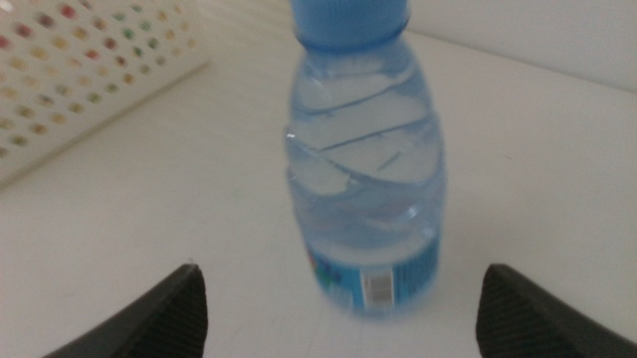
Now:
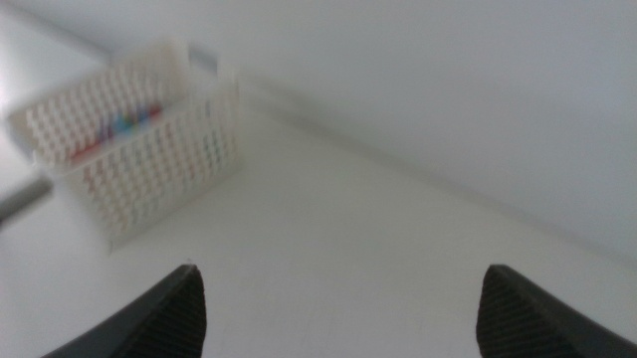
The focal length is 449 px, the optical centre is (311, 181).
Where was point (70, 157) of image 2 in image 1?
out of view
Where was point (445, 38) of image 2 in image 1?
out of view
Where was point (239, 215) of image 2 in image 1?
[192, 149]
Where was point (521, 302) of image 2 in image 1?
on the gripper
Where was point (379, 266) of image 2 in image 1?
[460, 236]
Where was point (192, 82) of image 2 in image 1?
out of view
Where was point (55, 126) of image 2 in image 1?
out of view
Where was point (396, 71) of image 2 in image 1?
out of view
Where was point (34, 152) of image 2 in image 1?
out of view
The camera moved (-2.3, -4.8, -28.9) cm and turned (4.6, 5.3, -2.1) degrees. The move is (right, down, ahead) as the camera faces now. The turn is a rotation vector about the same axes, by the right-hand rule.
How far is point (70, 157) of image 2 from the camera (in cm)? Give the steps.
In image 1: out of view, so can't triangulate
Depth ≈ 66.5 cm
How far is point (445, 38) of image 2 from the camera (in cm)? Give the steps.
In image 1: out of view, so can't triangulate
Depth ≈ 52.3 cm
